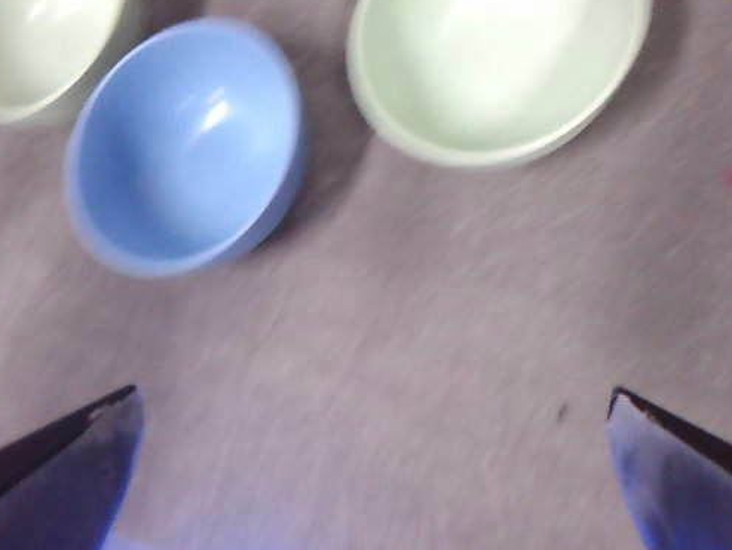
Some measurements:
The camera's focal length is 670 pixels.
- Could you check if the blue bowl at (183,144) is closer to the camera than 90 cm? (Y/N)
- Y.
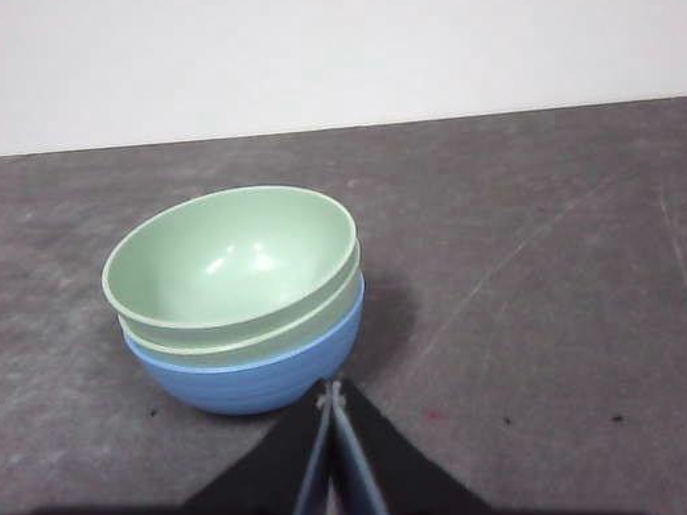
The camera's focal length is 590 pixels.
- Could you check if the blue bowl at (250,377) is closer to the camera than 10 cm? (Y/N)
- N.
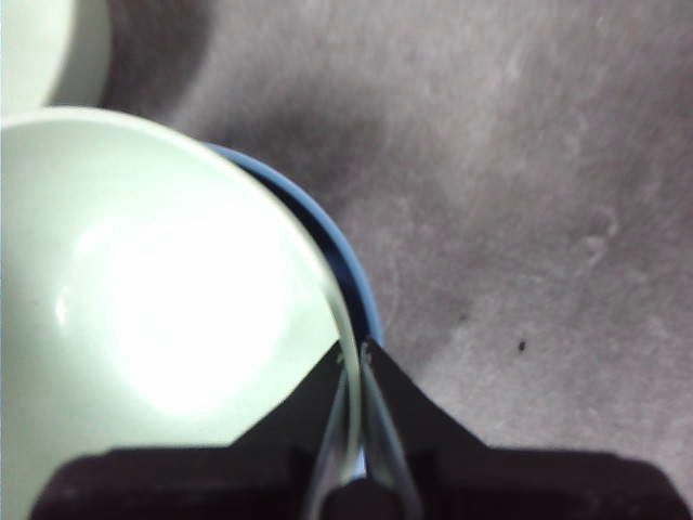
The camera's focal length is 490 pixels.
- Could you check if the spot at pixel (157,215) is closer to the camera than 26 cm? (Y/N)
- Y.
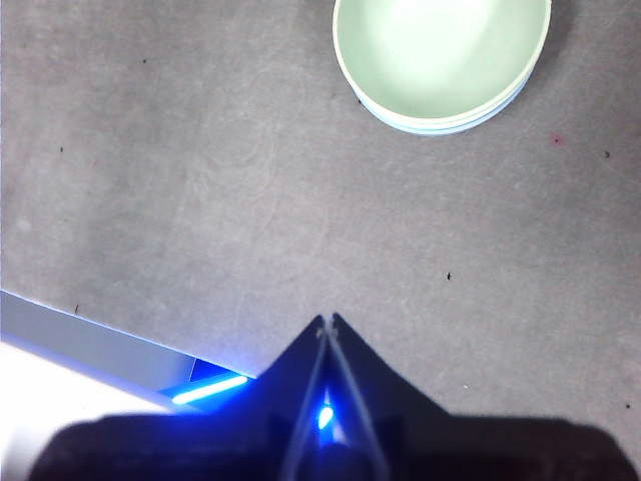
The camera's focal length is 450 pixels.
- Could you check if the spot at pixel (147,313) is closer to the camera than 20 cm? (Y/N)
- N.
